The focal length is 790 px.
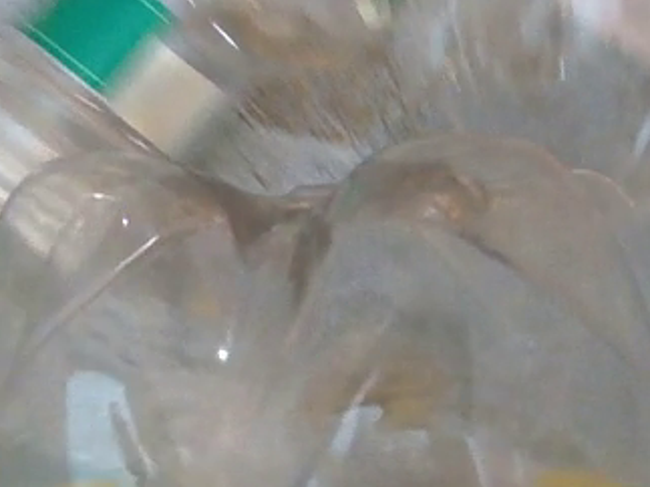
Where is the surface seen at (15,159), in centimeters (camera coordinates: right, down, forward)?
(-5.2, -1.4, 13.1)

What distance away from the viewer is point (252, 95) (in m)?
0.177

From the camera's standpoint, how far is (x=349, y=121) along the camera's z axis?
171mm

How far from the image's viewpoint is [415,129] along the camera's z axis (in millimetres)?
168

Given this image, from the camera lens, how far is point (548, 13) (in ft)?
0.396

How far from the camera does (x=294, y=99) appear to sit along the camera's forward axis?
0.175m

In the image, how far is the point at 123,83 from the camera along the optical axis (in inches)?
5.18

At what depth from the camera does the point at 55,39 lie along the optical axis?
0.434ft

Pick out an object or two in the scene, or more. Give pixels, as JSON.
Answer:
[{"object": "clear bottle", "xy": [316, 387]}]

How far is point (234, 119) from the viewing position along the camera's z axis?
0.579 ft
